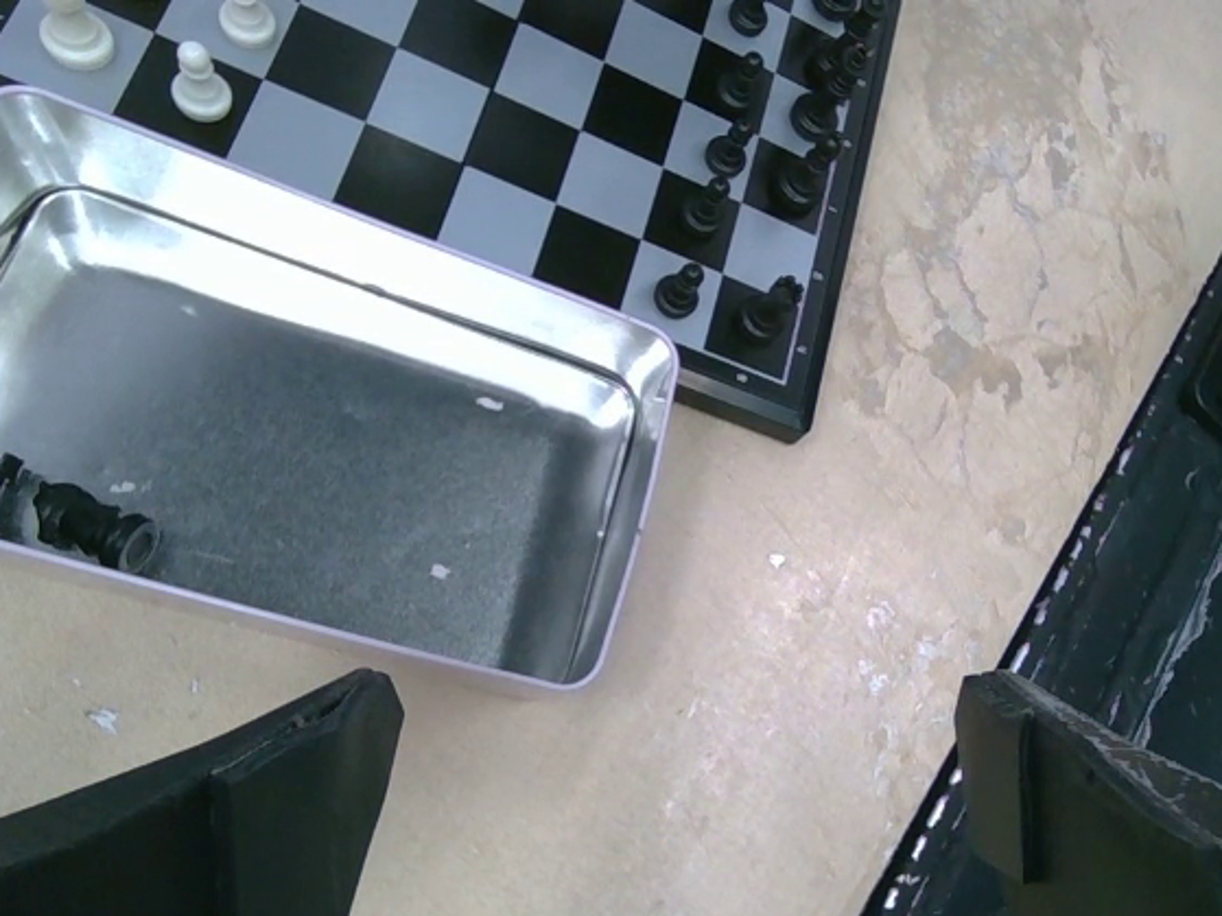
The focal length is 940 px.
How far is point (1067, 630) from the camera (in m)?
0.38
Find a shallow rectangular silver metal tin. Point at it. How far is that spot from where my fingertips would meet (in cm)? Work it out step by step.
Where the fingertips would meet: at (688, 692), depth: about 14.8 cm
Shallow rectangular silver metal tin: at (372, 416), depth: about 29.6 cm
Forward = object depth - fingertip depth = 29.6 - 14.8 = 14.8 cm
Right of the fingertips: about -10.8 cm
Down from the fingertips: about -6.2 cm
Distance = sqrt(forward^2 + right^2 + down^2) = sqrt(14.8^2 + (-10.8)^2 + (-6.2)^2) = 19.3 cm
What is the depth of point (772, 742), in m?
0.33
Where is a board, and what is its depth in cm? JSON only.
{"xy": [501, 121], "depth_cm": 32.0}
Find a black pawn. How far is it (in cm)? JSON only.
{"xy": [674, 294], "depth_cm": 32.5}
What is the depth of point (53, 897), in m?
0.07
